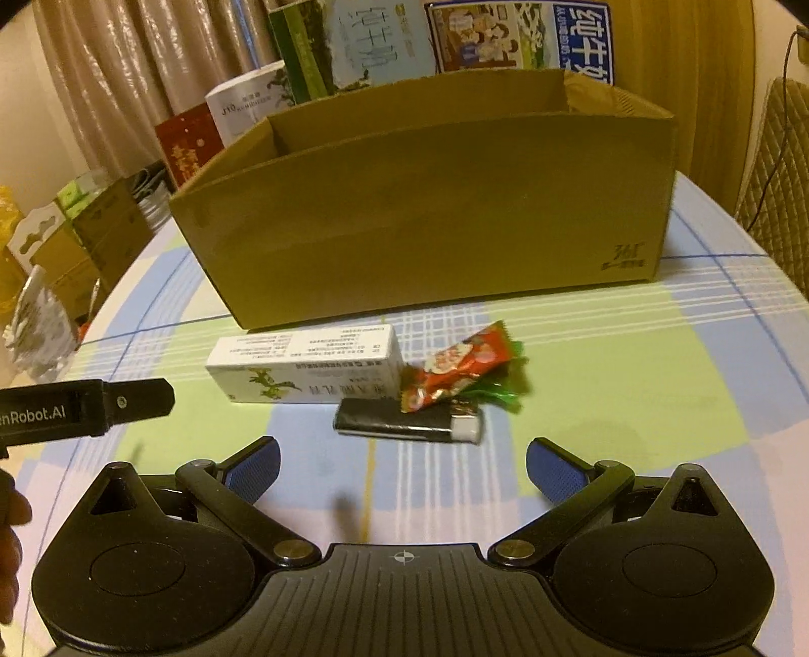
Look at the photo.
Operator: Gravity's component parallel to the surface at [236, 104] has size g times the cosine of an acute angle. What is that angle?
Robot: 0°.
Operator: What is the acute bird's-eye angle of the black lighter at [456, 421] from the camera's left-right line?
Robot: 11°.
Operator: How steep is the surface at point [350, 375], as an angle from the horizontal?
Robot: 82°.
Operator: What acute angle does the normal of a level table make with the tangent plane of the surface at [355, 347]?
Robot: 89°.
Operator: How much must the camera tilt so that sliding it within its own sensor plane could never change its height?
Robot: 46°.
